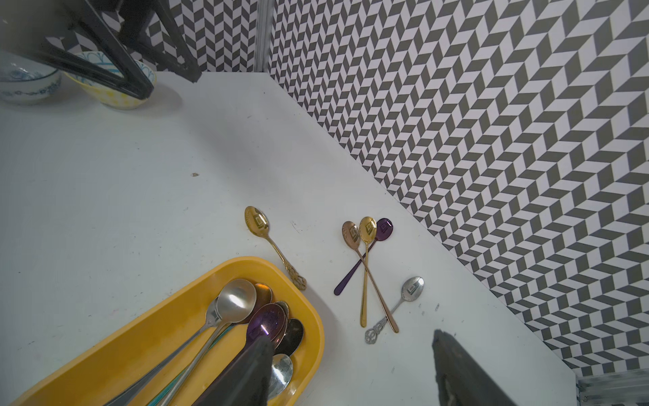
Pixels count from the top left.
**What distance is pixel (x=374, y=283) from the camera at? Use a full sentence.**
In camera coordinates, pixel (x=374, y=283) has a depth of 43.6 centimeters.

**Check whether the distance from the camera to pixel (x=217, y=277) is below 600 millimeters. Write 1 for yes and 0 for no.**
1

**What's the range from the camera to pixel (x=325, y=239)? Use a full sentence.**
Measured from the camera, pixel (x=325, y=239) is 46.1 centimeters away.

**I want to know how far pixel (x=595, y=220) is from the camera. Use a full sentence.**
The camera is separated from pixel (x=595, y=220) by 40.8 centimeters.

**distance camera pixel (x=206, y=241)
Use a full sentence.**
Looking through the camera, pixel (x=206, y=241) is about 36.3 centimeters away.

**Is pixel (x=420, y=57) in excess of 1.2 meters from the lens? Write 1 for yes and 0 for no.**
0

